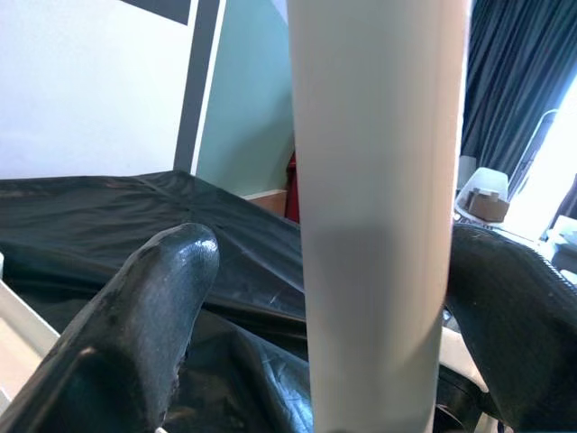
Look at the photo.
Find the distance between the spot at pixel (175, 240) and the camera.
1. 16.1 cm
2. 8.3 cm
2.
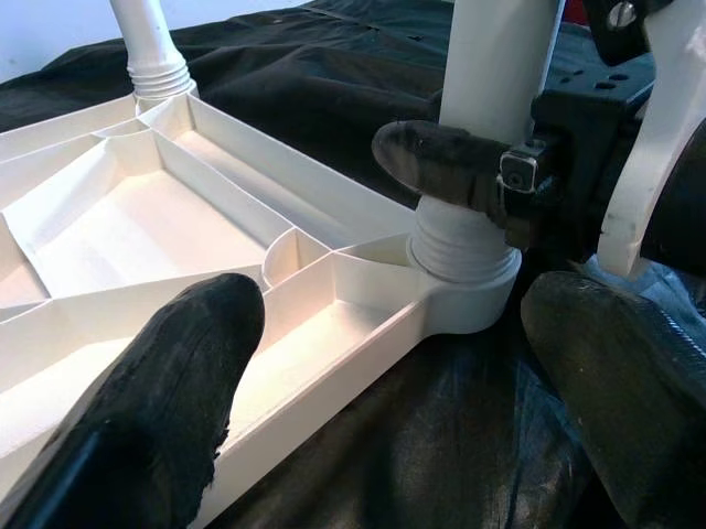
Find the distance between the spot at pixel (322, 187) and the camera.
1. 50.7 cm
2. 28.9 cm
3. 16.4 cm
4. 89.2 cm
2.
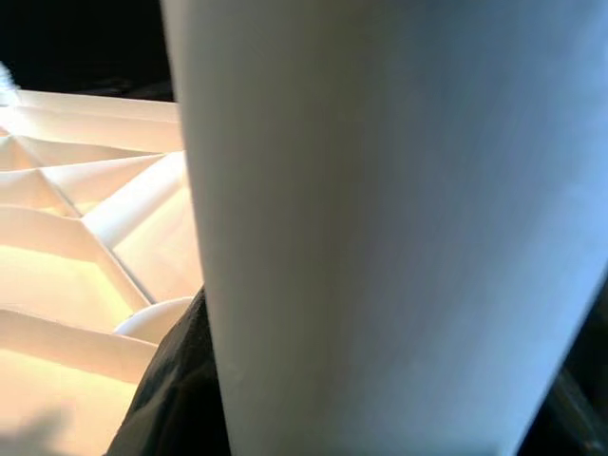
Find the distance between the spot at pixel (139, 243) and the camera.
1. 10.9 cm
2. 22.3 cm
3. 5.3 cm
4. 45.7 cm
2.
